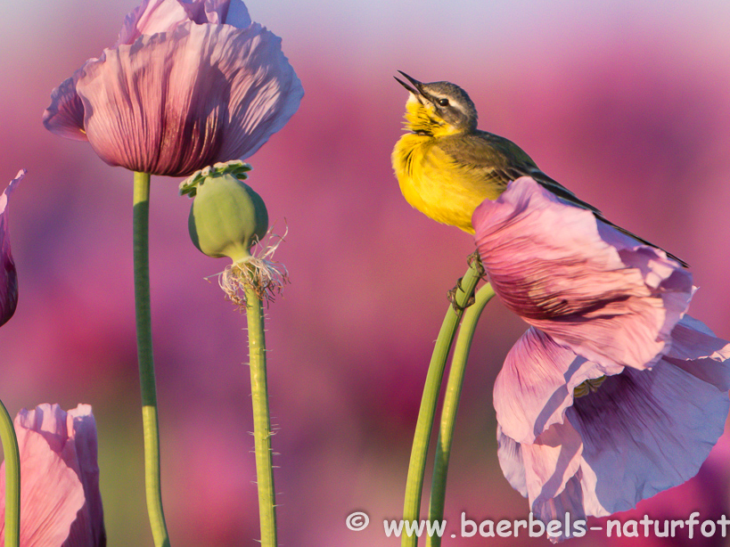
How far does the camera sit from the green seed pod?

approximately 44.7 cm

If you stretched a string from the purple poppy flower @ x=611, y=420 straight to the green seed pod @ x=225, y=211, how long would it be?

approximately 17.4 cm

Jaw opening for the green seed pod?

approximately 3.6 cm

